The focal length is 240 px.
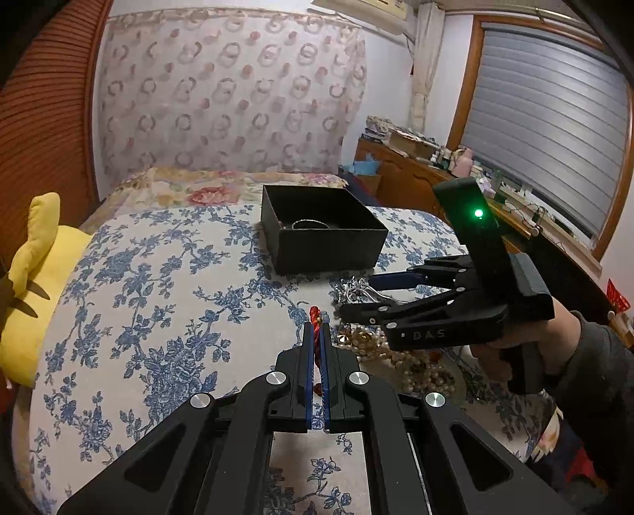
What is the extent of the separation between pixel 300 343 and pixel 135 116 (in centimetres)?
216.8

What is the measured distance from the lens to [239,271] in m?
0.26

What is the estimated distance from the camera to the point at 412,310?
16.7cm

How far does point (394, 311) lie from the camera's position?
0.564 feet

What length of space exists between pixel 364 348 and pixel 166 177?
52.29 inches

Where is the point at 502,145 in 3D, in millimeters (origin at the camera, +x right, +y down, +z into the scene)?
(1397, -935, 1256)

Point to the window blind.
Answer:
[547, 127]

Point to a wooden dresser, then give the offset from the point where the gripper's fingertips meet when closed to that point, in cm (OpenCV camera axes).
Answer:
(416,170), offset (72.7, -75.3, 143.6)

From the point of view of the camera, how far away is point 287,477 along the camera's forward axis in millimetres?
111

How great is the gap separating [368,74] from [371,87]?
13.9 centimetres

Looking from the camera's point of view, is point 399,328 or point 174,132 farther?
point 174,132

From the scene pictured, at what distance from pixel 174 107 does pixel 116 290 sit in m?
1.96

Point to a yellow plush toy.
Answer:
(36, 269)

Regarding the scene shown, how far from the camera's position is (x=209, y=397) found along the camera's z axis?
0.215 feet

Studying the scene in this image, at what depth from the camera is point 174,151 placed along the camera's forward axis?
5.195ft

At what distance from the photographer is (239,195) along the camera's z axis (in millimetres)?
1067

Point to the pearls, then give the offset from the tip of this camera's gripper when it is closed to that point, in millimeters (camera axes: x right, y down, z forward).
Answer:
(400, 357), offset (73, 41, 62)

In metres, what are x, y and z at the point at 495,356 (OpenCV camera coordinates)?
(0.151, 0.074, 0.156)

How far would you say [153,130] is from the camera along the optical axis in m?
1.39

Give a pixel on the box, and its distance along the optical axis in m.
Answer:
(329, 250), 0.263 m

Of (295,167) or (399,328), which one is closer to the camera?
(399,328)

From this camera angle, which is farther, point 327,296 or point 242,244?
point 242,244
